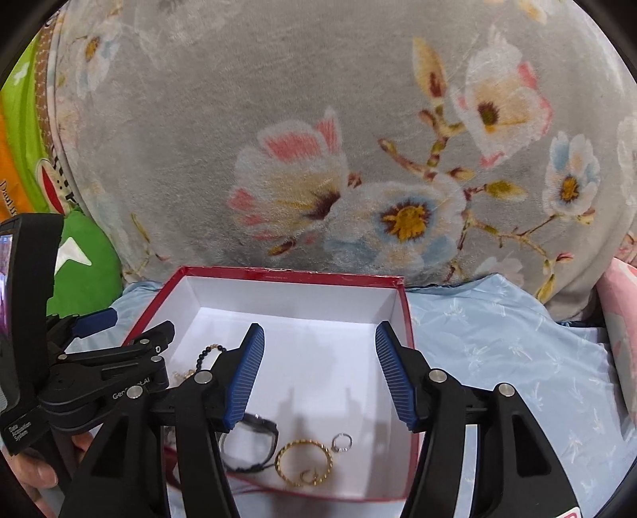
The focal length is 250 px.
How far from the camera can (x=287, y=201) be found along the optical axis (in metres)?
0.334

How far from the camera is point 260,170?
304 mm

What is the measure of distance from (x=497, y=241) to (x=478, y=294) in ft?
0.319

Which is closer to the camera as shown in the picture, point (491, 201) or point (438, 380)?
point (438, 380)

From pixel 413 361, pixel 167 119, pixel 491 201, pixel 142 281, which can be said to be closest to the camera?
pixel 413 361

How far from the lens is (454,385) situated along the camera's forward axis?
2.66 inches

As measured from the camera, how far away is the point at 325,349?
1.058 feet

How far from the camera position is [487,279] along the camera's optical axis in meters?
0.377

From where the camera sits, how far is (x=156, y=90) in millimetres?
223

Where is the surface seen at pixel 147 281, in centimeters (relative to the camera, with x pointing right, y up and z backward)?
(-40.8, -3.3, -48.1)

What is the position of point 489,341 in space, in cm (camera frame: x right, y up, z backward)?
(25.7, -11.3, -30.0)

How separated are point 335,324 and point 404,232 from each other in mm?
168

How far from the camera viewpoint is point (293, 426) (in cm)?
23.7

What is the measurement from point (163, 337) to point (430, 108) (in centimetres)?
35.5

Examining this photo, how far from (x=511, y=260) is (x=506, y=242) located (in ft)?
0.155

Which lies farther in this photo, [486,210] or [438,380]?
[486,210]

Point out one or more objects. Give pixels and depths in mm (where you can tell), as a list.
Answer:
- pale blue cloth (518, 351): 279 mm
- small silver ring (342, 442)
- watch (255, 442): 219 mm
- twisted gold ring (305, 462)

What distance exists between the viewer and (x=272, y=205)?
341 millimetres
